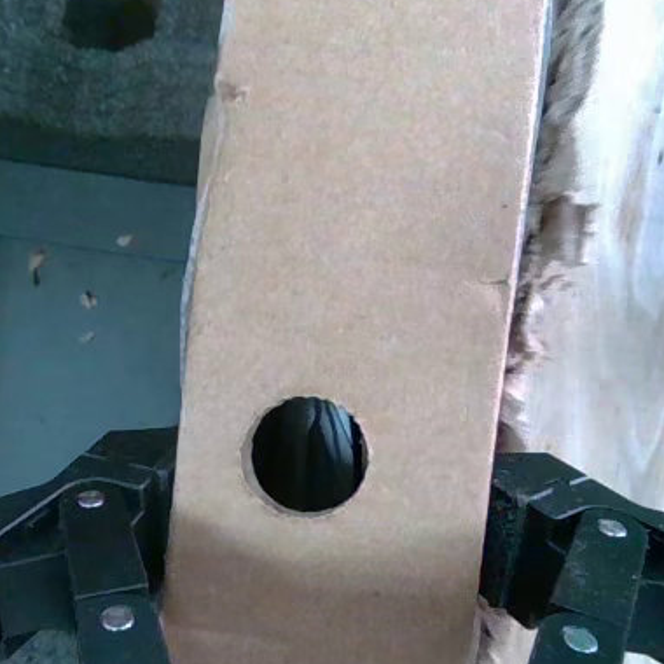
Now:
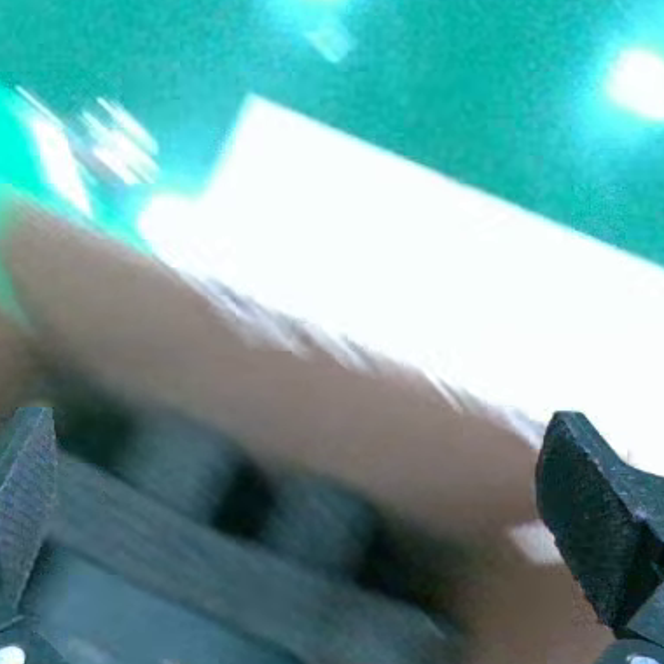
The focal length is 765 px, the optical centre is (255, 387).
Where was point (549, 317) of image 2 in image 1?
out of view
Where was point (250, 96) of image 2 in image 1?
out of view
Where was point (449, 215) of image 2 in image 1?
out of view
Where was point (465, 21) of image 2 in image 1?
out of view
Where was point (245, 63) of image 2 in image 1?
out of view
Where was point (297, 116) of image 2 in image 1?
out of view
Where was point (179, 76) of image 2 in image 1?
out of view
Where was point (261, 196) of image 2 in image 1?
out of view
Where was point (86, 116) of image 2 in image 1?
out of view
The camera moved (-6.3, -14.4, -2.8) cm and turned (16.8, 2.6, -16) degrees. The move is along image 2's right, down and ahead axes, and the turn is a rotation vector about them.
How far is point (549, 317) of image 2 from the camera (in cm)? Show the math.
Match in image 1: out of view, so can't triangulate
Depth ≈ 46.7 cm
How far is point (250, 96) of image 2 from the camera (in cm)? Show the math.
Match in image 1: out of view, so can't triangulate
Depth ≈ 49.7 cm
